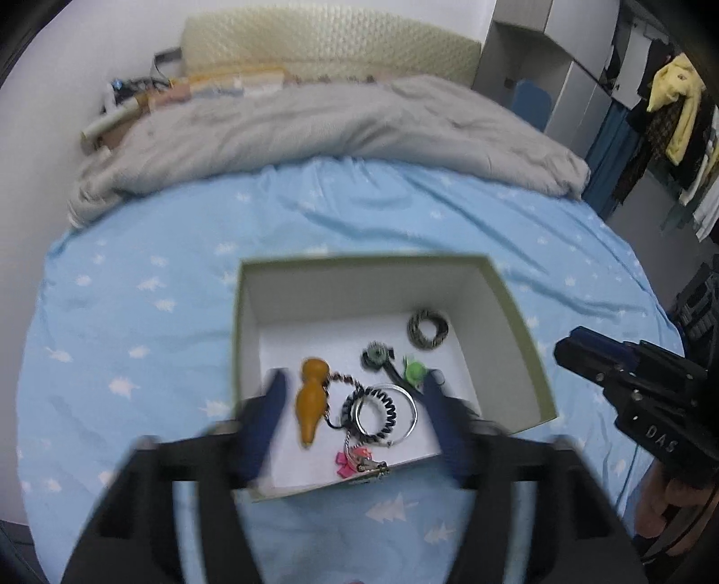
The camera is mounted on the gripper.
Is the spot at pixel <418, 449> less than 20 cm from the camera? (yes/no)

no

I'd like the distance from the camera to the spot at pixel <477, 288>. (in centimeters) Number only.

28.2

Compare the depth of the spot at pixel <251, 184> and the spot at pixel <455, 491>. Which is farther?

spot at pixel <251, 184>

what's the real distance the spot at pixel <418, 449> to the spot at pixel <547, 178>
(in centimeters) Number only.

89.6

